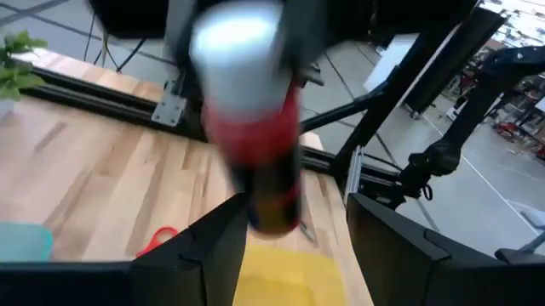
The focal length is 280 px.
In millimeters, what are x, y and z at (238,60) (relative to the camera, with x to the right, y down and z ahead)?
(-9, -24, 69)

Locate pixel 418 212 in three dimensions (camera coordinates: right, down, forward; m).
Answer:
(1.298, 0.508, 2.479)

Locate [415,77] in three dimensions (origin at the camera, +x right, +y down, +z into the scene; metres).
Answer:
(0.282, -0.157, 0.550)

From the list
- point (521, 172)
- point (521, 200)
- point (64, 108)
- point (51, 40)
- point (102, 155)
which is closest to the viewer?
point (102, 155)

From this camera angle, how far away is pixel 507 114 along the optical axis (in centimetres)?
494.1

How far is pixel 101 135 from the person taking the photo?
1.638ft

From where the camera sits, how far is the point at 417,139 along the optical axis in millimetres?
3855

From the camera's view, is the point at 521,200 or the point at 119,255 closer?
the point at 119,255

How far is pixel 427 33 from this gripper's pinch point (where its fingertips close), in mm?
112

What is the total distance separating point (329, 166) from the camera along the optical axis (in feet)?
2.319

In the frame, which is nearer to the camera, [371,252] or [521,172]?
[371,252]

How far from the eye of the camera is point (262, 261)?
1.282 feet

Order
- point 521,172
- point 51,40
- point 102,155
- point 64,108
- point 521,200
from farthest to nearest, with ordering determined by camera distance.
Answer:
point 521,172 → point 521,200 → point 51,40 → point 64,108 → point 102,155

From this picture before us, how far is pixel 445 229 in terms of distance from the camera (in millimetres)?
2462

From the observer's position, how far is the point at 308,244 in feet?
1.648

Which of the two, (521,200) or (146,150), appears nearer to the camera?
(146,150)

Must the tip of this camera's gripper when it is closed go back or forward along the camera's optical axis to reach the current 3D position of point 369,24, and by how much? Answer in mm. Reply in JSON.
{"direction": "forward", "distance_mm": 18}

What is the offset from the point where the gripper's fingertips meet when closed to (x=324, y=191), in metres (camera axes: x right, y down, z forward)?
(0.104, 0.064, 0.534)

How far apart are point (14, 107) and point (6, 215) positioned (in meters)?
0.232

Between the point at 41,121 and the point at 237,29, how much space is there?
0.561m

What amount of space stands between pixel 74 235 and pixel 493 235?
11.358 feet

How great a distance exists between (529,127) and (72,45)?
648.0 centimetres

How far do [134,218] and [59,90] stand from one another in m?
0.319

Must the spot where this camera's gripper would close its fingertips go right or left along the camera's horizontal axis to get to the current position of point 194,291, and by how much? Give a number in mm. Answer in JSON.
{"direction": "left", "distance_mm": 26}

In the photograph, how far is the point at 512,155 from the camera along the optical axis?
5142 millimetres

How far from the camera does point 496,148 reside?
512.0 centimetres

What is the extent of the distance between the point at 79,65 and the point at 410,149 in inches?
141.47
